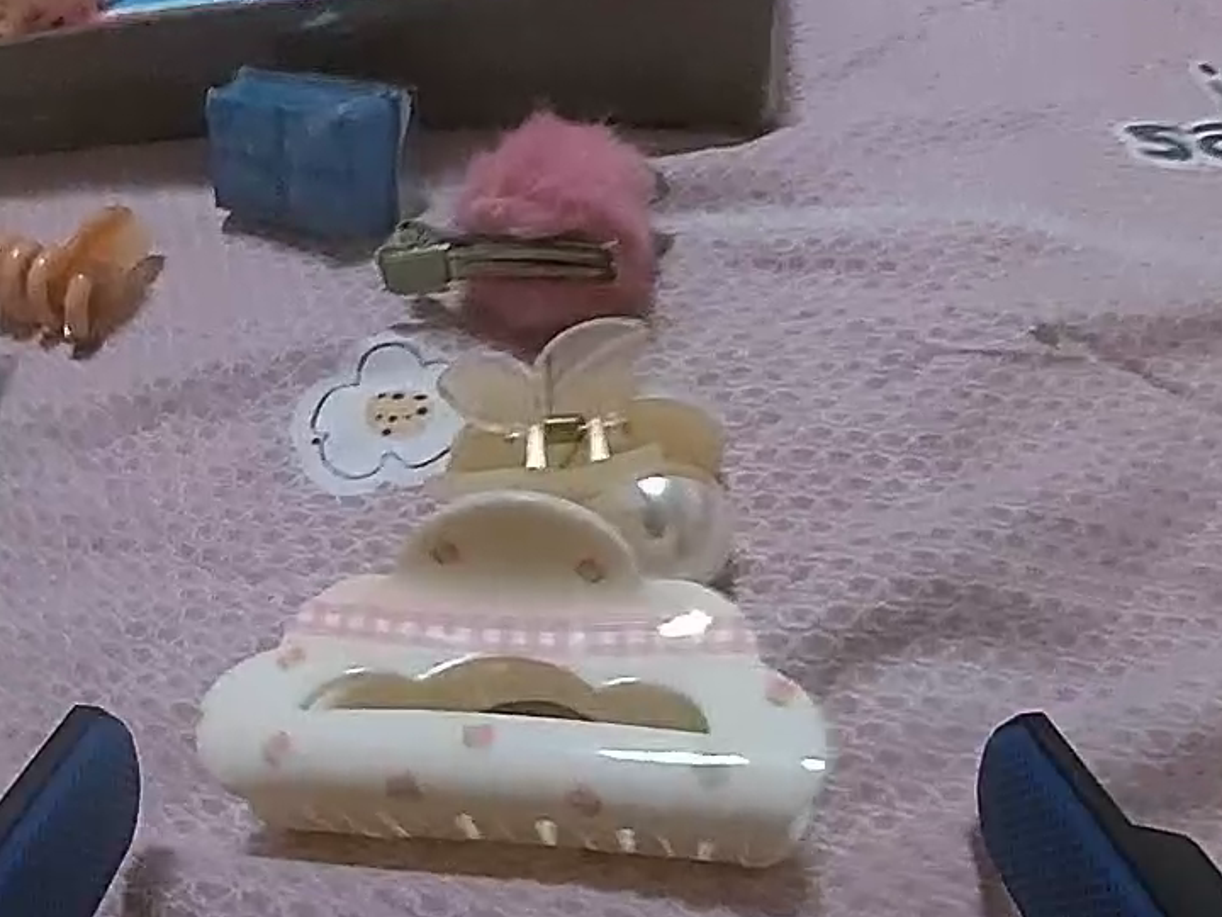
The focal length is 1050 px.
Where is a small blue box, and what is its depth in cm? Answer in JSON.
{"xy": [308, 150], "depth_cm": 21.0}
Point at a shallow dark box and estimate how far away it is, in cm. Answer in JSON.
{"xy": [684, 51], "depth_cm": 22.1}
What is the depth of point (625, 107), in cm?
23.3
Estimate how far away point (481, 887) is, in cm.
11.6
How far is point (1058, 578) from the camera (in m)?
0.14
